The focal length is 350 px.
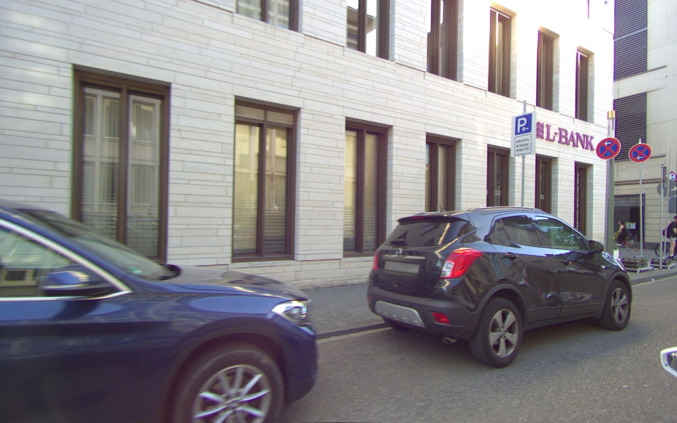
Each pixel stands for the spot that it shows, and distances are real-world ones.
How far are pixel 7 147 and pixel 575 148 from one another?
1541 centimetres

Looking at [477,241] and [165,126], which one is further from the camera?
[165,126]

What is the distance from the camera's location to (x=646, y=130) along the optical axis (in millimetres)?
22362

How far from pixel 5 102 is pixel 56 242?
4.63 meters

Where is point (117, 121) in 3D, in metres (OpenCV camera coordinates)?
(-3.73, -1.48, 5.80)

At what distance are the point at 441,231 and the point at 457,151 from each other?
6551 mm

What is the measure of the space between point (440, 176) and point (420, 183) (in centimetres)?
152

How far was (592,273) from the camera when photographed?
4.70 m

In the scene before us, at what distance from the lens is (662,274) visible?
1026 centimetres

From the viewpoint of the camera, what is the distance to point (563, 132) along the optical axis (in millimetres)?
12158

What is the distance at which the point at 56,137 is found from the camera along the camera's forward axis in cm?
510

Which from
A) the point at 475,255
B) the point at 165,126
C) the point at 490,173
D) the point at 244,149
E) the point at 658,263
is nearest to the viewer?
the point at 475,255

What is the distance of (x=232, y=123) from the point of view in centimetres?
663

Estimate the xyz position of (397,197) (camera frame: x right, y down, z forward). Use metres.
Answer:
(1.36, -0.39, 8.41)

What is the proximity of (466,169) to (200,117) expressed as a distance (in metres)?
6.98

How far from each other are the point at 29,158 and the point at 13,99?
31.8 inches

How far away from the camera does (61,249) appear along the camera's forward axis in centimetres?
187

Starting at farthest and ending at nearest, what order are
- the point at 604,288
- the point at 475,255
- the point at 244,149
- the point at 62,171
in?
the point at 244,149
the point at 62,171
the point at 604,288
the point at 475,255

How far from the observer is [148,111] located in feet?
20.5

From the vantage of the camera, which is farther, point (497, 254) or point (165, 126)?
point (165, 126)

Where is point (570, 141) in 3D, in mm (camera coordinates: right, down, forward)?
(8203, -2503, 12426)

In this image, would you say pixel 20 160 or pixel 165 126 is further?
pixel 165 126

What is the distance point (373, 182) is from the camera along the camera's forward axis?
28.0 feet
